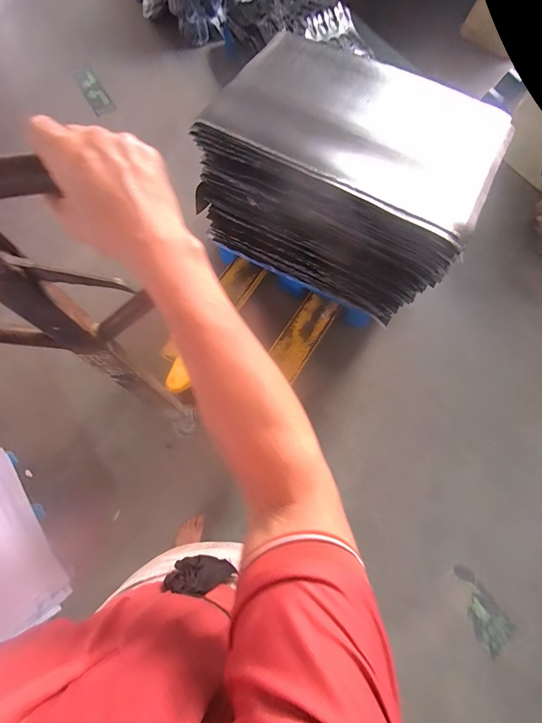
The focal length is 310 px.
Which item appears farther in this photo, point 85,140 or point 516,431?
point 516,431

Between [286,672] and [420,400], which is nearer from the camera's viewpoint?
[286,672]

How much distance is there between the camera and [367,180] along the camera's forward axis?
104.7 cm

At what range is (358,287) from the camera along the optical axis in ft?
4.03

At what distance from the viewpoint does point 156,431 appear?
4.620 feet

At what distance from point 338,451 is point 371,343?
0.52 meters

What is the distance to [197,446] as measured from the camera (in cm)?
137.8

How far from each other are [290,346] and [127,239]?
42.69 inches

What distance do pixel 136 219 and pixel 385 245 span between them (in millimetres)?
946

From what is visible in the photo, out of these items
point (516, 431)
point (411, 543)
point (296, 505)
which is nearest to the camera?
point (296, 505)

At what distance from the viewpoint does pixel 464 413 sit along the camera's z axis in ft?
4.53

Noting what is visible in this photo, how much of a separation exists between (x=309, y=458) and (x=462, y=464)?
1.32 meters

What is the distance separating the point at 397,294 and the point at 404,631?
1.13 m

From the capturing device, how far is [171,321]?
9.52 inches

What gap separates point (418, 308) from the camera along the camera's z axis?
1519 millimetres

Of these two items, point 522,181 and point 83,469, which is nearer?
point 83,469

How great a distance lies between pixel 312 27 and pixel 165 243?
2.44 meters

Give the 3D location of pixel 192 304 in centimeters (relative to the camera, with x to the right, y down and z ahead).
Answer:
(-6.1, -4.4, 24.1)

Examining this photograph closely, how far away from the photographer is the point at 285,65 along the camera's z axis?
3.337 ft

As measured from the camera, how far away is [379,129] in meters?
1.03

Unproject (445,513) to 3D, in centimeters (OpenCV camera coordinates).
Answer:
(65.7, 57.4, 117.7)

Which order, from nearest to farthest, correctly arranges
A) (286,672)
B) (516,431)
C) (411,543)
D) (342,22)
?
(286,672) < (411,543) < (516,431) < (342,22)

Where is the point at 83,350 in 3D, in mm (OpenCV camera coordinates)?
(-285, -17, 474)
